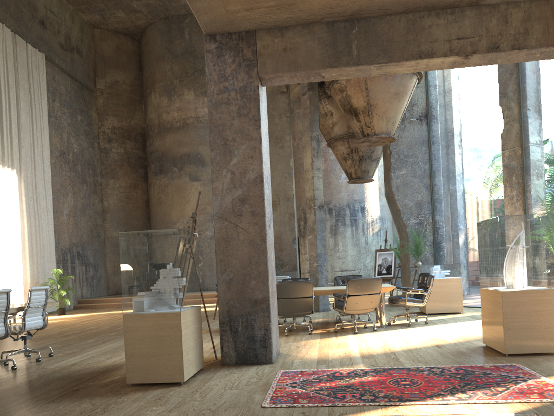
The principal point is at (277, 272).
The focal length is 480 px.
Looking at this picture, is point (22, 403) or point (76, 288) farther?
point (76, 288)

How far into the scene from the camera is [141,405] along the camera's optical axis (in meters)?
4.01

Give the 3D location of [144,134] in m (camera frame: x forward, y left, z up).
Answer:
(21.34, 5.94, 6.20)

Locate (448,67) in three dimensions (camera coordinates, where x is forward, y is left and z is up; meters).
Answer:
(5.52, -1.99, 2.37)

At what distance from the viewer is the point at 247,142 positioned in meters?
5.50

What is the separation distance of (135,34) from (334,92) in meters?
14.6

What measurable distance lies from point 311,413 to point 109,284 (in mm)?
18007

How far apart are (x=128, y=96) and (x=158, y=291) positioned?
474 inches

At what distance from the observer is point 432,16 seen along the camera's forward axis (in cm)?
525

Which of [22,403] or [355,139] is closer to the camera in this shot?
[22,403]

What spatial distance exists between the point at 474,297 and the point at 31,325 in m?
24.5

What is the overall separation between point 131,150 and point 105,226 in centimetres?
355

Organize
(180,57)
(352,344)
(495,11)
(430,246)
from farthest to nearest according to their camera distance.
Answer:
(180,57)
(430,246)
(352,344)
(495,11)

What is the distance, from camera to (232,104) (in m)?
5.51

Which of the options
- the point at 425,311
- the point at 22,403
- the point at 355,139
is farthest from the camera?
the point at 355,139

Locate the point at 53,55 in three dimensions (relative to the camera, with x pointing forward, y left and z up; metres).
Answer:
(16.84, 7.91, 7.67)

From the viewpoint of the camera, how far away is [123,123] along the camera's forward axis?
20464mm

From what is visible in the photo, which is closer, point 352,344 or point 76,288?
point 352,344

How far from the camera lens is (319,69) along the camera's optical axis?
539cm

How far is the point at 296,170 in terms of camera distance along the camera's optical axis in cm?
1920

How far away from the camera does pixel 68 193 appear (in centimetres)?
1733

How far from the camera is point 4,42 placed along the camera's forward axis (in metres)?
13.9

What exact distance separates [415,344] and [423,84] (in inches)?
307
